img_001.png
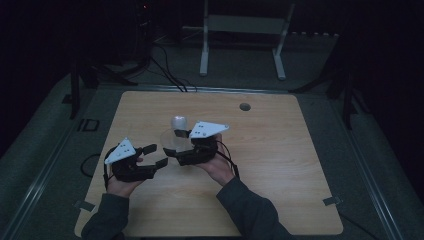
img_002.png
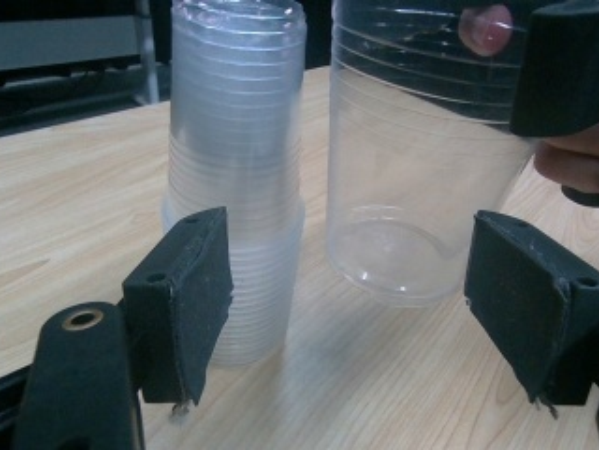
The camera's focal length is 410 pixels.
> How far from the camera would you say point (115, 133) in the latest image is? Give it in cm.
I'd estimate 43.9 centimetres.
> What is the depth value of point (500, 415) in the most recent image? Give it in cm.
It's roughly 23.0 centimetres from the lens.
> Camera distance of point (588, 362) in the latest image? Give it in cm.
About 6.6 centimetres.
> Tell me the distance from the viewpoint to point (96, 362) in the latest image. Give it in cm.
I'd estimate 6.0 centimetres.
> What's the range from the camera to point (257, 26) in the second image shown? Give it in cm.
It's about 13.8 centimetres away.
